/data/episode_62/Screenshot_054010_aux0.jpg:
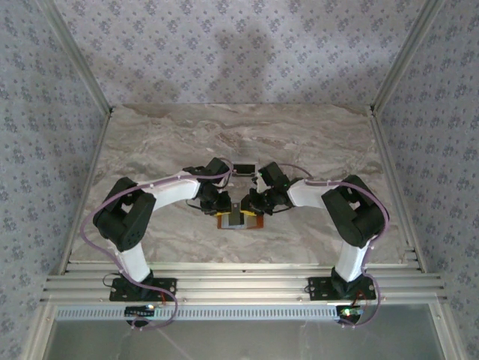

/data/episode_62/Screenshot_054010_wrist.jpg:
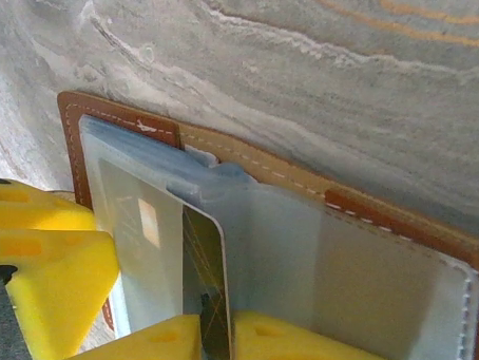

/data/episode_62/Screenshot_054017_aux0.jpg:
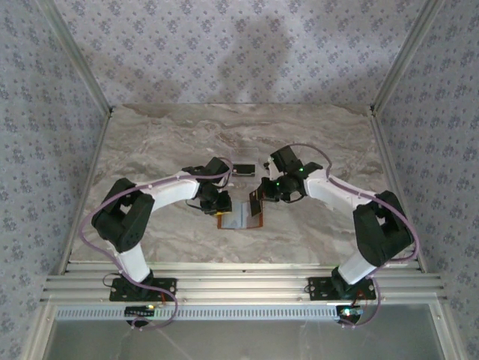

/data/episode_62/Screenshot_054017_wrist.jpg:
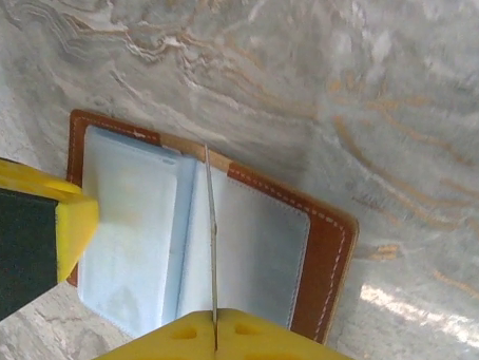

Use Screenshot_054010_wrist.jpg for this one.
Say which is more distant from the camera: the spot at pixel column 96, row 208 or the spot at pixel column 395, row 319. The spot at pixel column 96, row 208 is more distant.
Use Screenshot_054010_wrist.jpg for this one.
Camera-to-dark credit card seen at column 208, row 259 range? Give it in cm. Approximately 8.5 centimeters.
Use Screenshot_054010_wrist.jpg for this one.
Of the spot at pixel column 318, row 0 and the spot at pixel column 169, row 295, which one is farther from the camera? The spot at pixel column 169, row 295 is the more distant one.
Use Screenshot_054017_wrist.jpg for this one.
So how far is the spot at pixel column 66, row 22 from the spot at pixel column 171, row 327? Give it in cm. Around 18.0 centimeters, point to point.
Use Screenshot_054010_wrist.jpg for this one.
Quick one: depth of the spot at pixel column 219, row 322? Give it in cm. Maybe 8.7 centimeters.
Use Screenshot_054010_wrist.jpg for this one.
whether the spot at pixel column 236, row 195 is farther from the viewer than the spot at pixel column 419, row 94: Yep
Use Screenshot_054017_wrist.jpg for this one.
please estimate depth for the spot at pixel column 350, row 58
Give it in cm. Its depth is about 14.2 centimeters.
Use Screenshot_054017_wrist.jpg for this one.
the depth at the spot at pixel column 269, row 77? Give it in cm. The camera is 15.7 centimeters from the spot at pixel column 269, row 77.
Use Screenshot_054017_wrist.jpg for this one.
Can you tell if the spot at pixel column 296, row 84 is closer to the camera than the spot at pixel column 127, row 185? Yep
